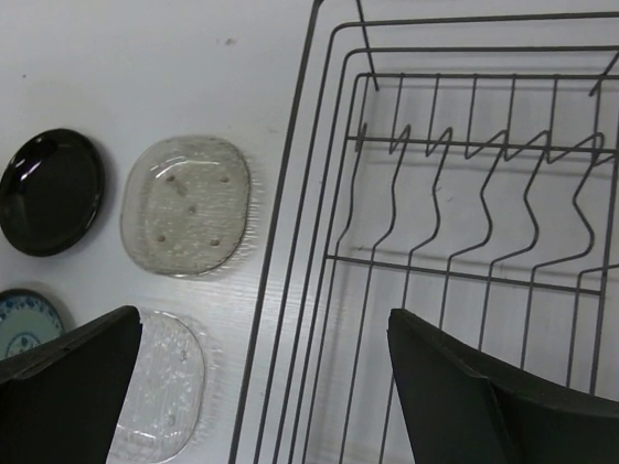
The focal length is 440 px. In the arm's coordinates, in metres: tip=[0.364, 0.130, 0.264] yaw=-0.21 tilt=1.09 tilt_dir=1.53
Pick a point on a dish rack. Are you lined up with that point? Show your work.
Dish rack: pixel (447, 190)
Going straight down, the gripper lands at: (361, 336)
Gap right in the image ≈ 0.079 m
Gap up in the image ≈ 0.124 m
Image right, in the arm's axes = (cos(yaw), sin(yaw)) = (cos(-0.21), sin(-0.21)) = (0.978, -0.208)
Image up, in the arm's axes = (-sin(yaw), cos(yaw)) = (0.208, 0.978)
Move = gap right × image right + gap up × image up = 0.079 × (0.978, -0.208) + 0.124 × (0.208, 0.978) = (0.103, 0.105) m
Target = tip + move = (0.364, 0.130) + (0.103, 0.105) = (0.467, 0.235) m
Distance to move = √(0.103² + 0.105²) = 0.147 m
Lined up (within 0.02 m)? 0.147 ≥ 0.02, so no
